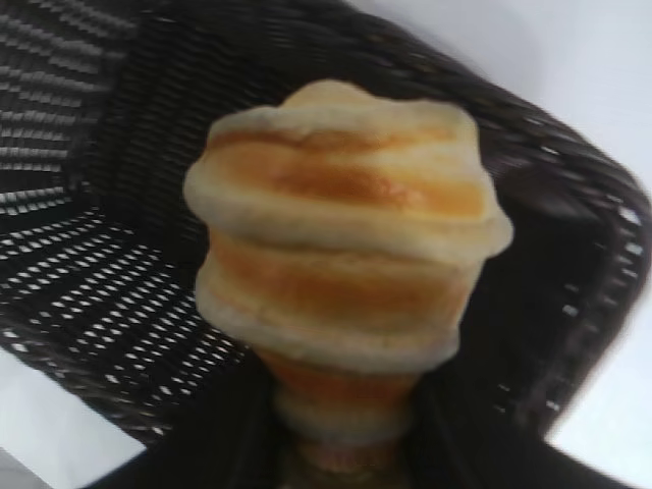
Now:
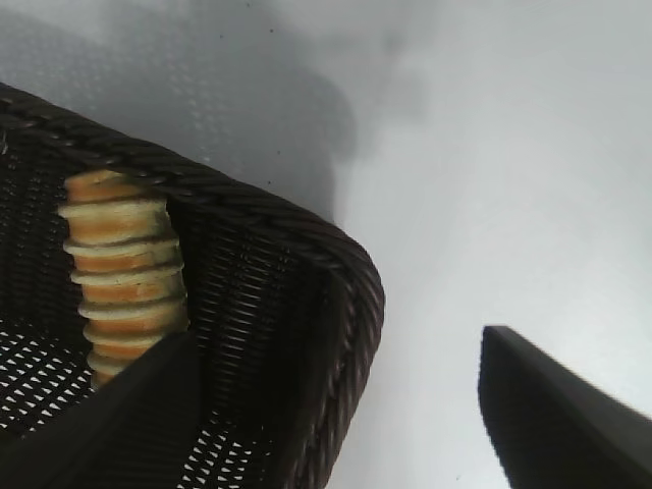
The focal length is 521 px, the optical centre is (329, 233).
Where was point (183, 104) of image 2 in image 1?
[430, 45]
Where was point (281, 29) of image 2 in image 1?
out of view
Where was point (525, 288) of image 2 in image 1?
out of view
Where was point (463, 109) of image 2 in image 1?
out of view
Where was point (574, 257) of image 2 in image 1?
out of view
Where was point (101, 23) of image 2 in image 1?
out of view
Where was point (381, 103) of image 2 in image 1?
out of view
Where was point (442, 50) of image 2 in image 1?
out of view
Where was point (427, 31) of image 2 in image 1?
out of view
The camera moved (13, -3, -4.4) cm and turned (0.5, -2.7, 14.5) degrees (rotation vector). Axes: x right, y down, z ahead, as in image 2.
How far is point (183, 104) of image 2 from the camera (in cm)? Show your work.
In image 1: (430, 45)
Lens distortion: small
Without the rotation = (430, 45) rotated by (-0.5, 2.7, -14.5) degrees = (405, 26)
Shift in x = 405 - 183 = 222 px
Pixels from centre = 405 - 329 = 76 px
Depth = (focal length * move right - pixels from centre * move ahead) / shift = (521 * 13 - 76 * (-4.4)) / 222 = (6773 - (-334.4)) / 222 = 7107.4 / 222 = 32.0 cm
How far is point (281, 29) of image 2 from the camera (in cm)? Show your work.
In image 1: out of view, so can't triangulate
Estimated depth ≈ 31.1 cm
